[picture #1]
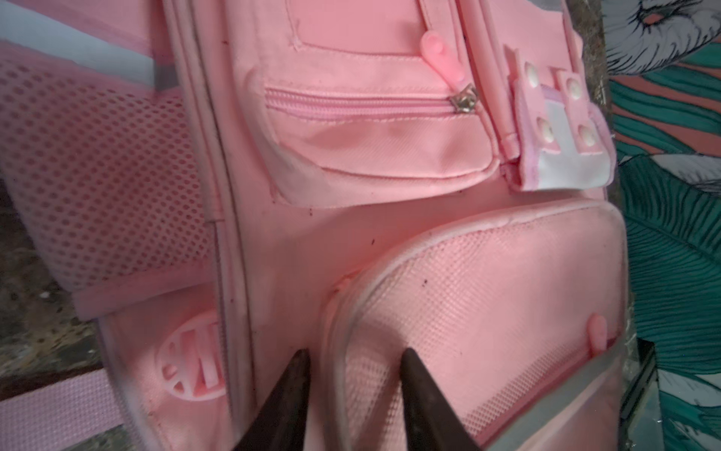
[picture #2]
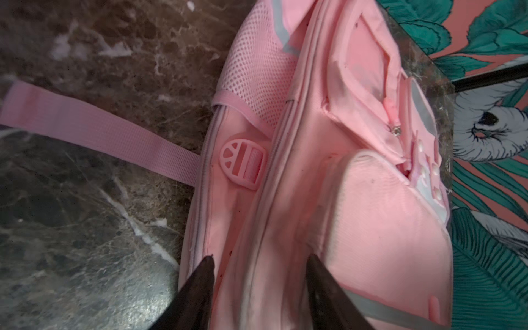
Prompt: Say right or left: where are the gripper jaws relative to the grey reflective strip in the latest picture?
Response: left

